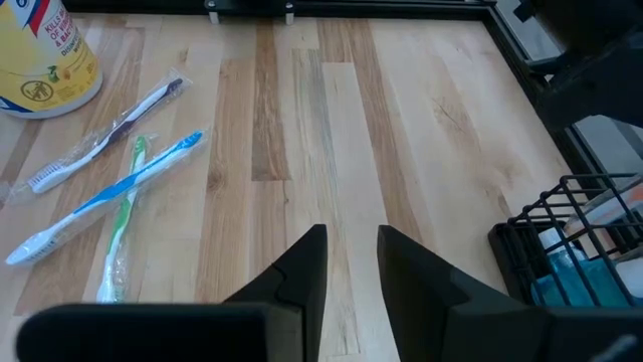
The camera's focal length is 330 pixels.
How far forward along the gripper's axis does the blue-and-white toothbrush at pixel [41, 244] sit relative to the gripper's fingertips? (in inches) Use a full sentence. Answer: Measured along the approach axis, the fingertips are short of the blue-and-white toothbrush at pixel [41, 244] by 5.1 inches.
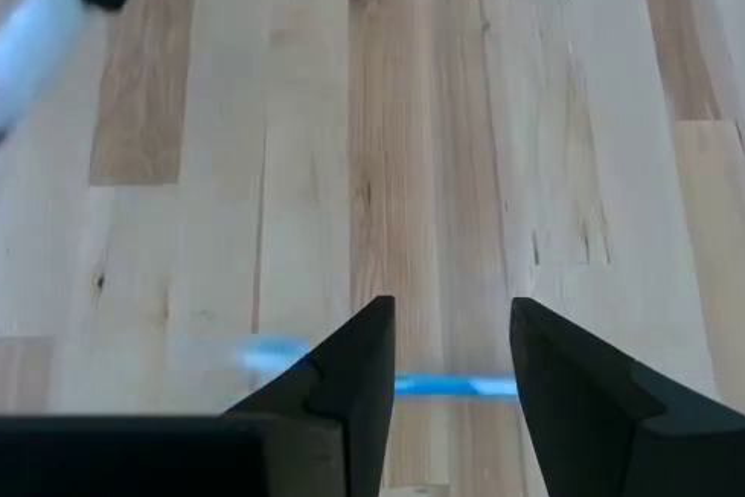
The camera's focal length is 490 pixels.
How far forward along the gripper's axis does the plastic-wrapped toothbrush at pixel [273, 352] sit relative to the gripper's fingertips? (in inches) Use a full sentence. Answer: Measured along the approach axis, the fingertips are short of the plastic-wrapped toothbrush at pixel [273, 352] by 4.1 inches.
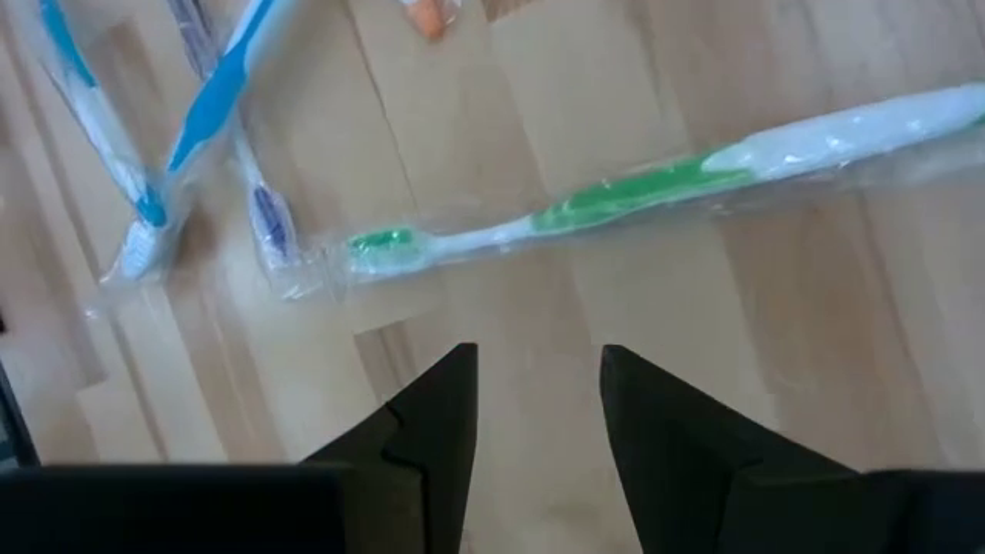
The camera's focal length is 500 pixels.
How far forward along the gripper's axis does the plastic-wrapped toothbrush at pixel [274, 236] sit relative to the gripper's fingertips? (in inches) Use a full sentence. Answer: Measured along the approach axis, the fingertips are short of the plastic-wrapped toothbrush at pixel [274, 236] by 3.2 inches.
